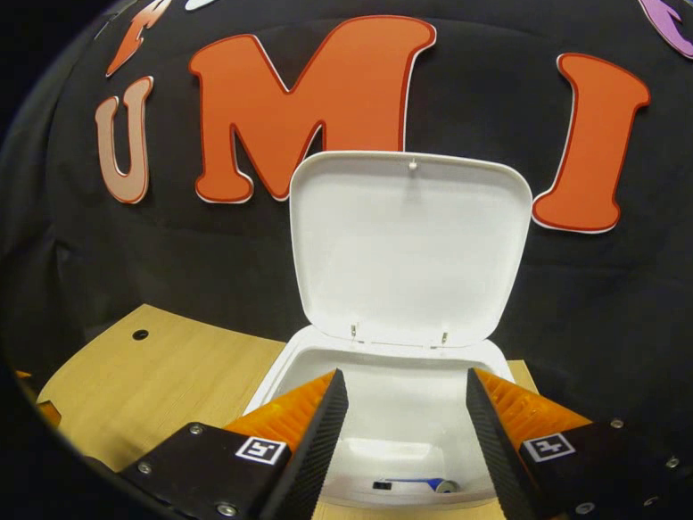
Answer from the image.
For the spot at pixel column 541, row 99 versus the spot at pixel column 602, row 314, the deeper object is the spot at pixel column 602, row 314.
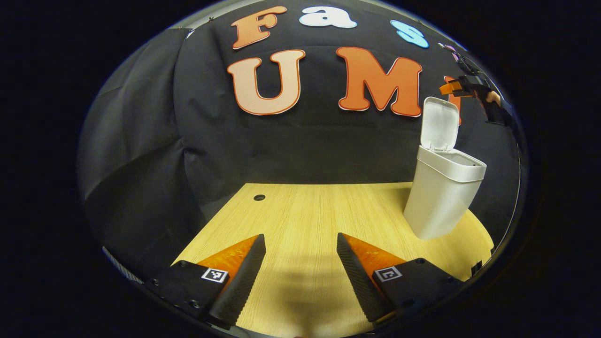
For the spot at pixel column 272, row 214 versus the spot at pixel column 229, row 164, the deeper object is the spot at pixel column 229, row 164.
